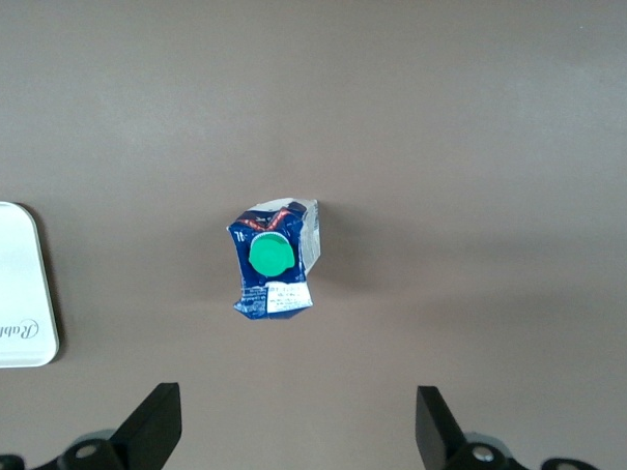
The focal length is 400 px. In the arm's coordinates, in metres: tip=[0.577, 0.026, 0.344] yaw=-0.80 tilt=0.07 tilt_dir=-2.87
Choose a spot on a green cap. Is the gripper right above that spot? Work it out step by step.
Green cap: at (272, 254)
Spot straight below the gripper: (326, 250)
Gap right in the picture ≈ -0.034 m
Gap up in the picture ≈ 0.033 m
Picture right, in the arm's axes = (cos(yaw), sin(yaw)) = (cos(-0.80), sin(-0.80)) = (0.697, -0.717)
Picture up, in the arm's axes = (-sin(yaw), cos(yaw)) = (0.717, 0.697)
Move = gap right × picture right + gap up × picture up = -0.034 × (0.697, -0.717) + 0.033 × (0.717, 0.697) = (0.000, 0.047) m
Target = tip + move = (0.577, 0.026) + (0.000, 0.047) = (0.577, 0.073) m
Length of the move = √(0.000² + 0.047²) = 0.047 m
Lined up (within 0.02 m)? 0.047 ≥ 0.02, so no
